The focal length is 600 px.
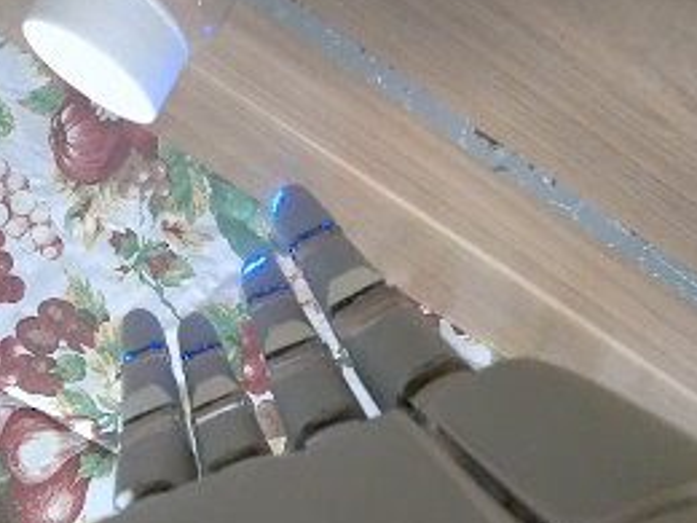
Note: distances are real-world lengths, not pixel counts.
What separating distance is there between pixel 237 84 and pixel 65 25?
19.3 centimetres

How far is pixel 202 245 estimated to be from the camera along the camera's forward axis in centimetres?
47.7

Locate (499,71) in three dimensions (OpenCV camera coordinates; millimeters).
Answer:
(46, -56, 215)

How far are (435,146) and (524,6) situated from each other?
0.095m

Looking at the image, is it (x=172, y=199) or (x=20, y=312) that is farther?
(x=172, y=199)

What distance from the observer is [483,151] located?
264mm

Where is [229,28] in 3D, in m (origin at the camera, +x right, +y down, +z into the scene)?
(-0.055, -0.095, 0.268)

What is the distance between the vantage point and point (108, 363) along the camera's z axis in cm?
43.6

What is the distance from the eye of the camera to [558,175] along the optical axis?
0.841ft

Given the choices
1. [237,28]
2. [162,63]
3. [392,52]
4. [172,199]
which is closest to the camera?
[162,63]

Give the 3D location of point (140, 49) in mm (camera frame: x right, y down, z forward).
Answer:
(-47, -44, 132)

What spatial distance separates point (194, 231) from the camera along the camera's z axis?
47.6cm

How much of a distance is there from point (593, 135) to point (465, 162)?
6.4 centimetres

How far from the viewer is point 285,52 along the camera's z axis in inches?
10.38

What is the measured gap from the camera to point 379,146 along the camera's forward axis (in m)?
0.303

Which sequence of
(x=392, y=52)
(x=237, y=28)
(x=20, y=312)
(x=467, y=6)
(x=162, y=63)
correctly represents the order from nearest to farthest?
1. (x=162, y=63)
2. (x=467, y=6)
3. (x=392, y=52)
4. (x=237, y=28)
5. (x=20, y=312)

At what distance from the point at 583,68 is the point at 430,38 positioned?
0.047 metres

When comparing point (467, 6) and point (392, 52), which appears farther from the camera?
point (392, 52)

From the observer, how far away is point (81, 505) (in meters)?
0.414

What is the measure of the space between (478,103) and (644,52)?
0.204 feet

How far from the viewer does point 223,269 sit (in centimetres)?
48.1

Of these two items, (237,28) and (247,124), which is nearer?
(237,28)

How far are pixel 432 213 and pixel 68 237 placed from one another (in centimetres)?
27.7
